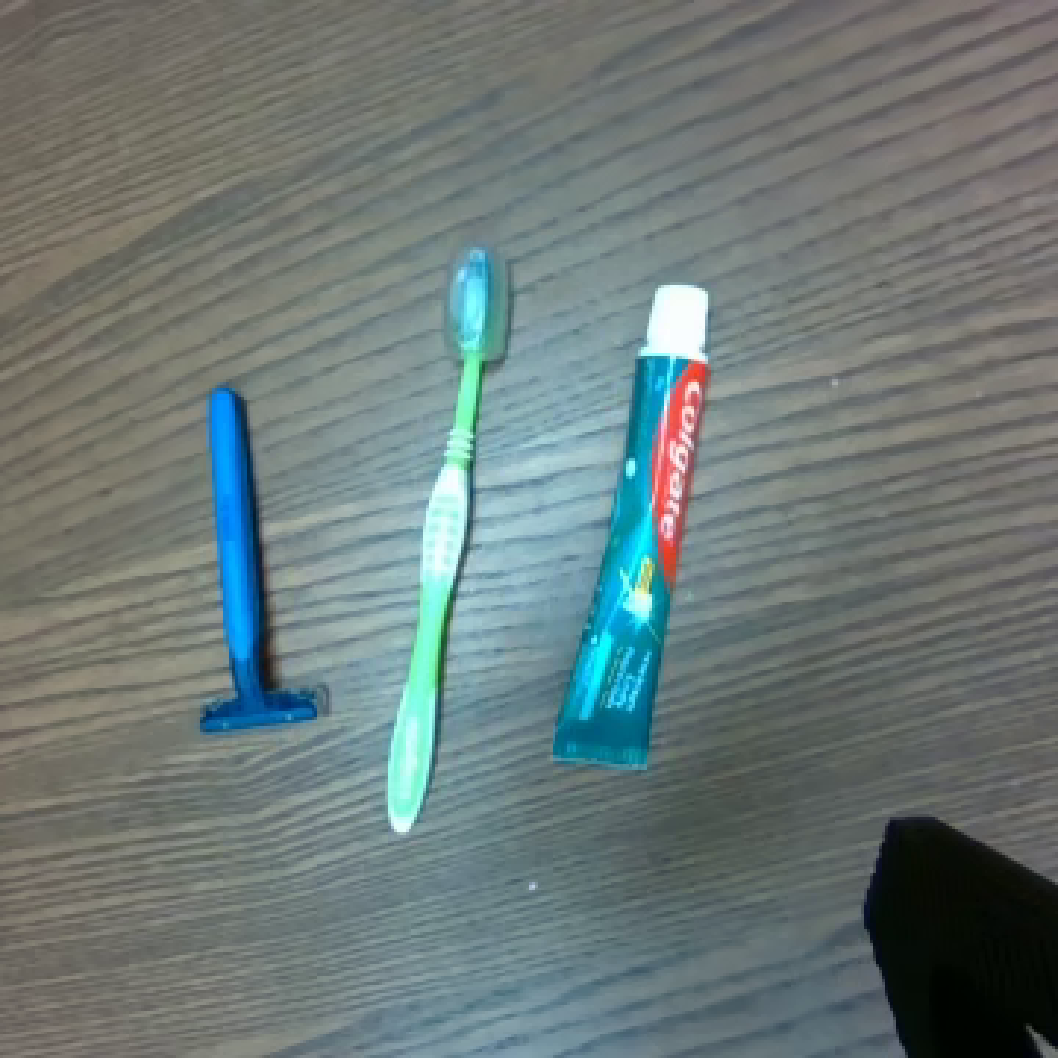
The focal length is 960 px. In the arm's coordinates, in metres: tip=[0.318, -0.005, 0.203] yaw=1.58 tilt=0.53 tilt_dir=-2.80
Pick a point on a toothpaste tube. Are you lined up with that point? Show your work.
Toothpaste tube: at (603, 730)
Spot straight below the gripper: (529, 679)
Offset right in the picture ~ 0.023 m
Offset up in the picture ~ -0.014 m
Picture right, in the arm's axes = (cos(yaw), sin(yaw)) = (cos(1.58), sin(1.58)) = (-0.009, 1.000)
Picture up, in the arm's axes = (-sin(yaw), cos(yaw)) = (-1.000, -0.009)
Move = offset right * picture right + offset up * picture up = 0.023 * (-0.009, 1.000) + (-0.014) * (-1.000, -0.009) = (0.014, 0.023) m
Target = tip + move = (0.318, -0.005) + (0.014, 0.023) = (0.332, 0.018) m
Distance to move = sqrt(0.014**2 + 0.023**2) = 0.027 m
Lined up (within 0.02 m)? 0.027 >= 0.02, so no
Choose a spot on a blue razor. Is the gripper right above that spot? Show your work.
Blue razor: at (265, 706)
Spot straight below the gripper: (529, 679)
Offset right in the picture ~ -0.085 m
Offset up in the picture ~ -0.010 m
Picture right, in the arm's axes = (cos(yaw), sin(yaw)) = (cos(1.58), sin(1.58)) = (-0.009, 1.000)
Picture up, in the arm's axes = (-sin(yaw), cos(yaw)) = (-1.000, -0.009)
Move = offset right * picture right + offset up * picture up = -0.085 * (-0.009, 1.000) + (-0.010) * (-1.000, -0.009) = (0.011, -0.085) m
Target = tip + move = (0.318, -0.005) + (0.011, -0.085) = (0.329, -0.090) m
Distance to move = sqrt(0.011**2 + (-0.085)**2) = 0.086 m
Lined up (within 0.02 m)? 0.086 >= 0.02, so no
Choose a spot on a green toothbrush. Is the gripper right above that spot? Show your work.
Green toothbrush: at (480, 277)
Spot straight below the gripper: (529, 679)
Offset right in the picture ~ -0.014 m
Offset up in the picture ~ 0.126 m
Picture right, in the arm's axes = (cos(yaw), sin(yaw)) = (cos(1.58), sin(1.58)) = (-0.009, 1.000)
Picture up, in the arm's axes = (-sin(yaw), cos(yaw)) = (-1.000, -0.009)
Move = offset right * picture right + offset up * picture up = -0.014 * (-0.009, 1.000) + 0.126 * (-1.000, -0.009) = (-0.126, -0.015) m
Target = tip + move = (0.318, -0.005) + (-0.126, -0.015) = (0.192, -0.020) m
Distance to move = sqrt((-0.126)**2 + (-0.015)**2) = 0.127 m
Lined up (within 0.02 m)? 0.127 >= 0.02, so no
